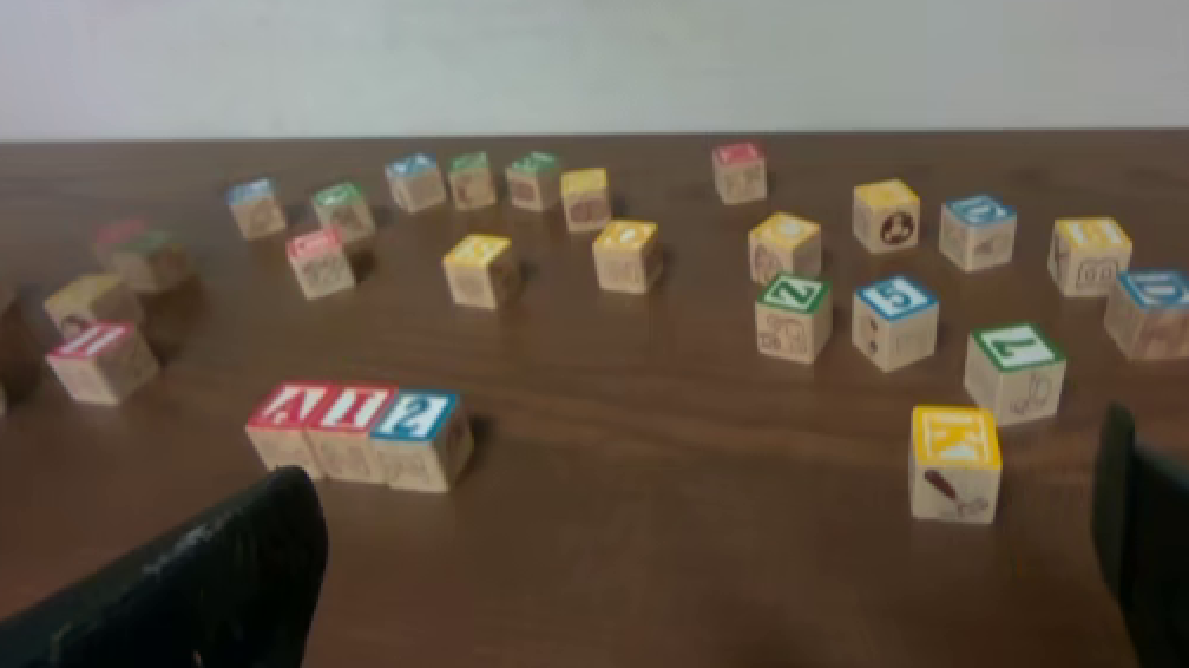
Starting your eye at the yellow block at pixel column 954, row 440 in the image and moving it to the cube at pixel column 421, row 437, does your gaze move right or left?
Left.
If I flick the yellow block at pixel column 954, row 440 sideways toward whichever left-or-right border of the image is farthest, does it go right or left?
Left.
